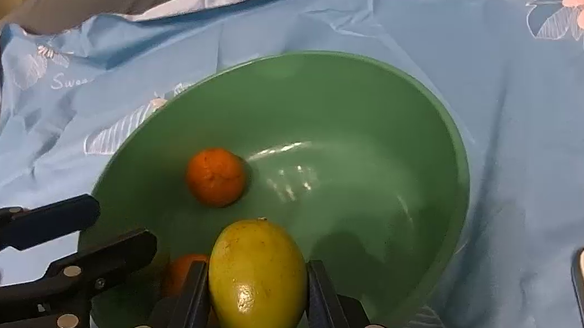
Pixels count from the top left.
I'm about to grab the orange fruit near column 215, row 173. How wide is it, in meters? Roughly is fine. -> 0.04 m.
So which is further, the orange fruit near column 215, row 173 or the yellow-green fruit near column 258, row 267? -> The orange fruit.
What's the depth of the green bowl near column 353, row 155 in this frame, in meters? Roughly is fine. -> 0.23 m.
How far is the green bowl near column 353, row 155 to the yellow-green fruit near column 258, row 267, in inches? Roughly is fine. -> 6 in.
